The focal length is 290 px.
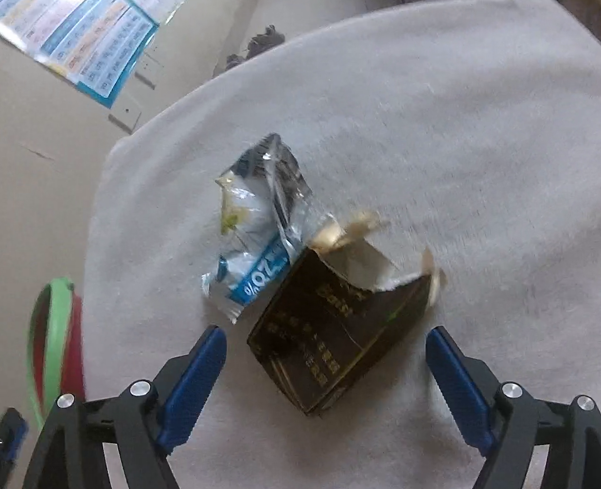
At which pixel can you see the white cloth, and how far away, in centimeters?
[491, 148], 12.1 centimeters

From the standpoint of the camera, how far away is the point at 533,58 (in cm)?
11.8

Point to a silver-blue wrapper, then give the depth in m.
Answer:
[259, 224], 0.131 m

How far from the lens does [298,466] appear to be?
0.120m

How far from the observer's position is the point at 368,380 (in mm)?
120

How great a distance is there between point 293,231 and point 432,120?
10.0 cm

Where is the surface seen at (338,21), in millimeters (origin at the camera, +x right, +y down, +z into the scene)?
(121, -846, 860)

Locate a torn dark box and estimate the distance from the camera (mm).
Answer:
(340, 333), 111 mm

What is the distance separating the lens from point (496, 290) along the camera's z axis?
0.348 ft

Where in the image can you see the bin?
[53, 314]

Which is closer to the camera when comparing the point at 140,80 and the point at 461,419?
the point at 461,419

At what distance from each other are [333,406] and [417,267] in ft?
0.253

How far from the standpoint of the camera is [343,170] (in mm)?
155

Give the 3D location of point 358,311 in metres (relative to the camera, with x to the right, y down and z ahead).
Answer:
(0.022, 0.026, 0.109)

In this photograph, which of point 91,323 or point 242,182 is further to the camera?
point 91,323

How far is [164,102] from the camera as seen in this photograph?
0.737 m

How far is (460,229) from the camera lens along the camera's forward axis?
120 mm

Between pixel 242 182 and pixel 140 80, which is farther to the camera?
pixel 140 80

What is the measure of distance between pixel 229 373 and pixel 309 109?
0.170m

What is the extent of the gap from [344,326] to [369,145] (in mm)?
99

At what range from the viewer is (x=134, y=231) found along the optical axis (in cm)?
22.9
